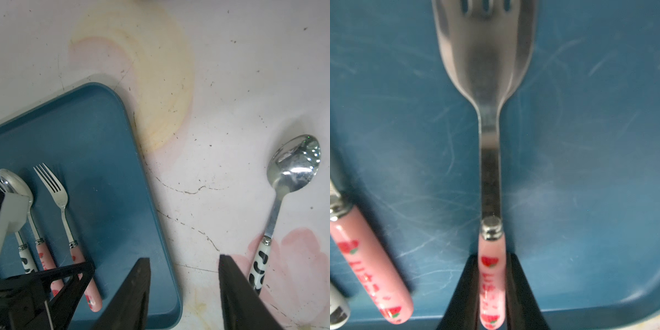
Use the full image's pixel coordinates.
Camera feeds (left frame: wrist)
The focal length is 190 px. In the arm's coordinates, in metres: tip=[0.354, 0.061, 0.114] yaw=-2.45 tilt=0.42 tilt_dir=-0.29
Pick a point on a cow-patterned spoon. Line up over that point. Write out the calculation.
Cow-patterned spoon: at (292, 163)
Where the gripper would land: (206, 203)
Offset right in the picture ≈ 0.070 m
Offset up in the picture ≈ 0.044 m
Picture right, in the arm's axes = (cos(yaw), sin(yaw)) = (cos(-2.45), sin(-2.45)) = (-0.770, -0.638)
Picture up, in the arm's axes = (-sin(yaw), cos(yaw)) = (0.638, -0.770)
Move = offset right × picture right + offset up × picture up = 0.070 × (-0.770, -0.638) + 0.044 × (0.638, -0.770) = (-0.026, -0.079) m
Target = tip + move = (0.354, 0.061) + (-0.026, -0.079) = (0.328, -0.018) m
Length of the move = √((-0.026)² + (-0.079)²) = 0.083 m
Lined up to begin with (within 0.02 m)? 0.083 ≥ 0.02, so no
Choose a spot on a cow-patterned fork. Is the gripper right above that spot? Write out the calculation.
Cow-patterned fork: at (24, 259)
Where the gripper would land: (206, 203)
Offset right in the picture ≈ -0.243 m
Offset up in the picture ≈ -0.091 m
Picture right, in the arm's axes = (cos(yaw), sin(yaw)) = (cos(-2.45), sin(-2.45)) = (-0.770, -0.638)
Picture up, in the arm's axes = (-sin(yaw), cos(yaw)) = (0.638, -0.770)
Move = offset right × picture right + offset up × picture up = -0.243 × (-0.770, -0.638) + (-0.091) × (0.638, -0.770) = (0.129, 0.225) m
Target = tip + move = (0.354, 0.061) + (0.129, 0.225) = (0.483, 0.286) m
Length of the move = √(0.129² + 0.225²) = 0.259 m
Lined up (within 0.02 m)? 0.259 ≥ 0.02, so no
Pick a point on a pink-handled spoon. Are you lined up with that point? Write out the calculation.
Pink-handled spoon: at (14, 181)
Where the gripper would land: (206, 203)
Offset right in the picture ≈ -0.235 m
Offset up in the picture ≈ 0.011 m
Picture right, in the arm's axes = (cos(yaw), sin(yaw)) = (cos(-2.45), sin(-2.45)) = (-0.770, -0.638)
Picture up, in the arm's axes = (-sin(yaw), cos(yaw)) = (0.638, -0.770)
Move = offset right × picture right + offset up × picture up = -0.235 × (-0.770, -0.638) + 0.011 × (0.638, -0.770) = (0.188, 0.141) m
Target = tip + move = (0.354, 0.061) + (0.188, 0.141) = (0.542, 0.202) m
Length of the move = √(0.188² + 0.141²) = 0.235 m
Lined up (within 0.02 m)? 0.235 ≥ 0.02, so no
